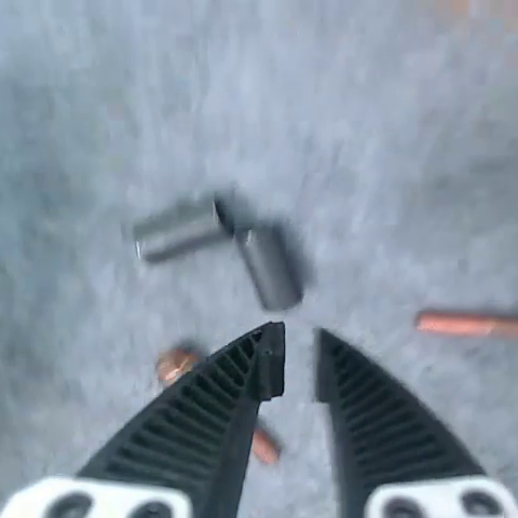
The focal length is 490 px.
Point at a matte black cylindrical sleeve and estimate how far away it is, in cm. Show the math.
Position in the image: (272, 269)
Endpoints: (255, 227), (287, 308)
Size in the image = √((287 - 255)² + (308 - 227)²) = 87 px
Physical size ≈ 3.4 cm
Distance = focal length · physical size / size in the image = 490 · 3.4 / 87 = 19.1 cm
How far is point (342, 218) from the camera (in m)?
0.20
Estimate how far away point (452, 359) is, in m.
0.22
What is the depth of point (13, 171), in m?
0.19
